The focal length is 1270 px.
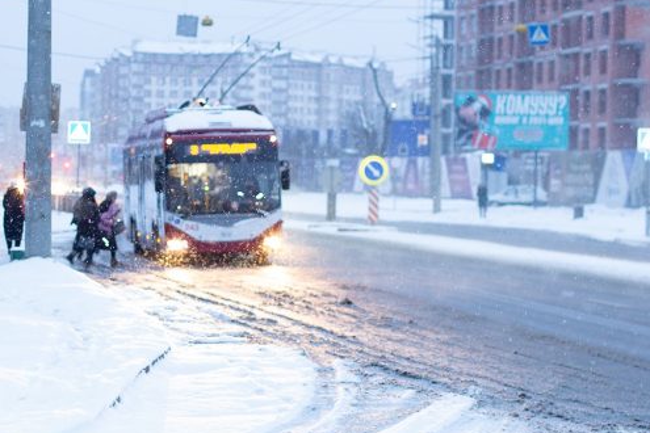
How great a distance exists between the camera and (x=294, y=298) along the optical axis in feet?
66.3

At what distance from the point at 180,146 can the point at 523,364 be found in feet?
51.5

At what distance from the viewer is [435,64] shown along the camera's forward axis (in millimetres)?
57252

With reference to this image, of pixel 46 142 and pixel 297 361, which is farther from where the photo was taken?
pixel 46 142

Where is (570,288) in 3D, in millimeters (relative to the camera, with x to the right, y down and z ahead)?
(4426, 1289, 22915)

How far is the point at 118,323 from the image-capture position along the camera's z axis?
15.2 meters

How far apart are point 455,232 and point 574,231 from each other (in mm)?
5561

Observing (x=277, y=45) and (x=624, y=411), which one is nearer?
(x=624, y=411)

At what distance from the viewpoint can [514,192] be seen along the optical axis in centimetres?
7054

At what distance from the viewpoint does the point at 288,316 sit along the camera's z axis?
57.5 ft

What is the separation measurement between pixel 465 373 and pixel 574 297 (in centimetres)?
890

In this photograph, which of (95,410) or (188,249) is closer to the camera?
(95,410)

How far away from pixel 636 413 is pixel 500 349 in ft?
13.4

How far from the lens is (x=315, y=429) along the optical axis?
9.66 metres

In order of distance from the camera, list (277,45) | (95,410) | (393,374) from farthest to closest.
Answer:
1. (277,45)
2. (393,374)
3. (95,410)

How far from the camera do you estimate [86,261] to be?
2728 centimetres

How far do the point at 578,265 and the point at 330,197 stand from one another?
26.6 meters

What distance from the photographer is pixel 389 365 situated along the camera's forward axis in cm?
1314

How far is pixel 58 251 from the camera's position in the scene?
104ft

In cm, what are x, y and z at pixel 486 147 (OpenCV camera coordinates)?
(857, -366, 6741)

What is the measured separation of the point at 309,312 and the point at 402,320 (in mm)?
1534

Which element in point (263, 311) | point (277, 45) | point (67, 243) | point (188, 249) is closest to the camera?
point (263, 311)

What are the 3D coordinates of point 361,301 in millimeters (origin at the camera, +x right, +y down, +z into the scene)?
(577, 1328, 19977)
